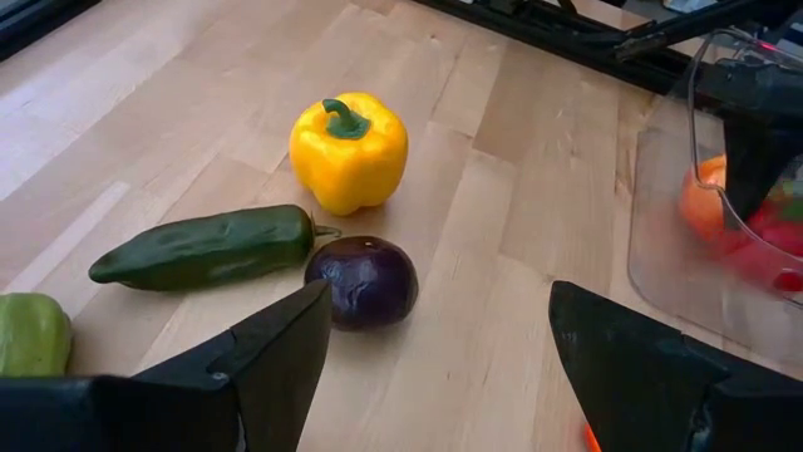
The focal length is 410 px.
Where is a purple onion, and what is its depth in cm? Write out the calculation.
Pixel: (364, 281)
Endpoints: (334, 240), (395, 323)
Span in the image = sqrt((395 - 334)^2 + (323 - 240)^2) = 103 px
Real span: about 6.1 cm
Depth = focal length * real span / span in the image = 410 * 6.1 / 103 = 24.3 cm
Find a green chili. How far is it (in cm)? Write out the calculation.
Pixel: (206, 246)
Endpoints: (206, 217), (219, 285)
Span in the image = sqrt((219 - 206)^2 + (285 - 217)^2) = 69 px
Real span: about 4.3 cm
Depth = focal length * real span / span in the image = 410 * 4.3 / 69 = 25.6 cm
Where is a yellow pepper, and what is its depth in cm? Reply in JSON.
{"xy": [349, 150], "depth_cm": 25.0}
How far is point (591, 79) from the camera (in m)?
0.471
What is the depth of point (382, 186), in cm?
27.2
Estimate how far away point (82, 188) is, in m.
0.282
